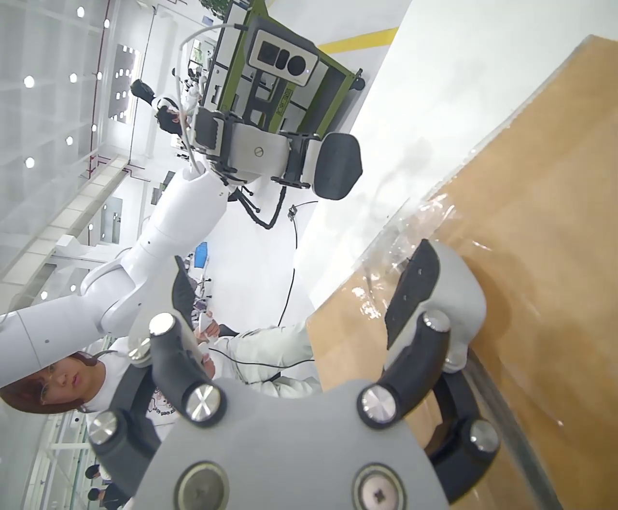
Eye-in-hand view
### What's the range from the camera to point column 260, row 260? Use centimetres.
232.5 centimetres from the camera.

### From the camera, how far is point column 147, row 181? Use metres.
It's about 5.350 metres away.

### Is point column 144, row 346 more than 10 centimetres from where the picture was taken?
No

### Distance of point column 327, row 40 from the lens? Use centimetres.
It's 193.5 centimetres away.

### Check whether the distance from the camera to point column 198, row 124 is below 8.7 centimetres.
No

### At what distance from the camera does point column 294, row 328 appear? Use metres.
It's roughly 0.792 metres from the lens.

